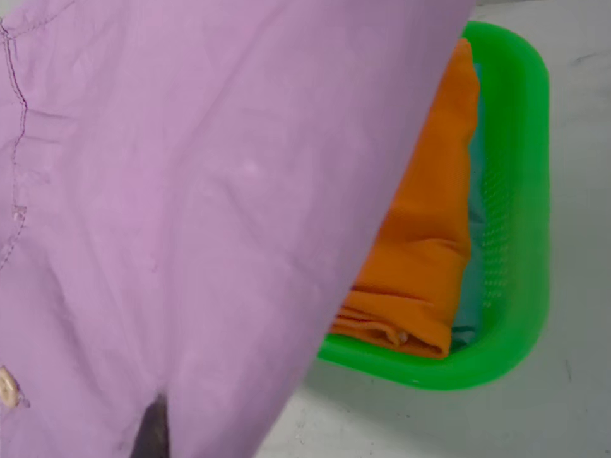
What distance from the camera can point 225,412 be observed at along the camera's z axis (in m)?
0.08

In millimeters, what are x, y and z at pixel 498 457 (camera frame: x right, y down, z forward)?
(121, 141, 347)

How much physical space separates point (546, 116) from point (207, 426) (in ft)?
1.09

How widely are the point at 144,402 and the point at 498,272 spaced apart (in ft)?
0.86

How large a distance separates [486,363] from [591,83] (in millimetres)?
285

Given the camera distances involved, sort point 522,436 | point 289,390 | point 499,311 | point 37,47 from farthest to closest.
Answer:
point 522,436 > point 499,311 > point 37,47 > point 289,390

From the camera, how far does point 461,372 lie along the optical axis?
0.28 m

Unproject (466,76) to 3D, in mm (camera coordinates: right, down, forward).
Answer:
(118, -111, 362)

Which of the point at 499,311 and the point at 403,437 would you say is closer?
the point at 499,311

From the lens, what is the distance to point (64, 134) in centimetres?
15.9

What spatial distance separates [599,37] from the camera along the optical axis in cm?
45.6

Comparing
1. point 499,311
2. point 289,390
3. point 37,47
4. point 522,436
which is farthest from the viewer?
point 522,436

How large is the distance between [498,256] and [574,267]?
85mm

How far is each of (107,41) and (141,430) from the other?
0.12 m

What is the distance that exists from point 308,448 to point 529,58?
32.2cm

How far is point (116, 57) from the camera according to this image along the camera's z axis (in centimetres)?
13.3

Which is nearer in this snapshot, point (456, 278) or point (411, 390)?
point (456, 278)

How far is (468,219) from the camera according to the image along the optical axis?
1.169ft

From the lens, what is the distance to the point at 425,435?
0.36m

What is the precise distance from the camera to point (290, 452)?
14.77 inches

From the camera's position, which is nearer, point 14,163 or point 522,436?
point 14,163

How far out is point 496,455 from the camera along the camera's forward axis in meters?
0.35

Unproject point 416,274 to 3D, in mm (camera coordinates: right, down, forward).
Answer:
(67, 26, 310)
